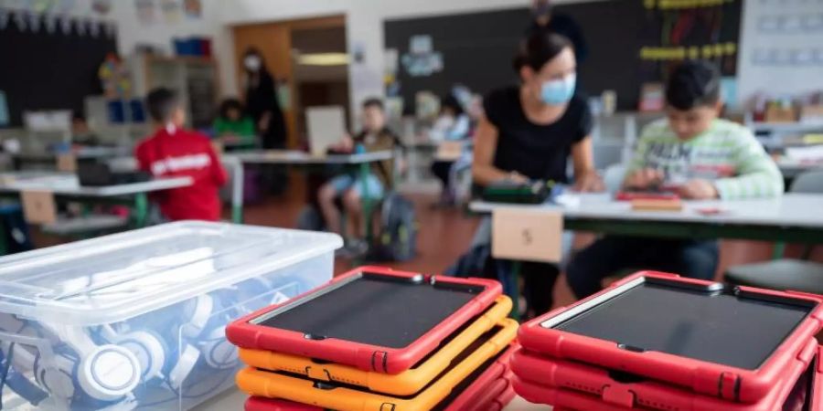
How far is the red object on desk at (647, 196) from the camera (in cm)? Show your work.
Endpoints: (614, 196), (679, 196)
Real size ≈ 19.4 cm
Apparent size = 679 - 614 = 65 px
Focal length ≈ 590 px
Depth = focal length × real size / apparent size = 590 × 19.4 / 65 = 176.1 cm
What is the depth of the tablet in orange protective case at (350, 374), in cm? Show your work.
Endpoints: (242, 361), (511, 306)
Real size ≈ 26.4 cm
Apparent size = √((511 - 242)² + (361 - 306)²) = 275 px
Depth = focal length × real size / apparent size = 590 × 26.4 / 275 = 56.6 cm
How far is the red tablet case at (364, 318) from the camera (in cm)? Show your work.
Endpoints: (226, 336), (502, 293)
Real size ≈ 27.0 cm
Apparent size = √((502 - 226)² + (336 - 293)²) = 279 px
Depth = focal length × real size / apparent size = 590 × 27.0 / 279 = 57.1 cm
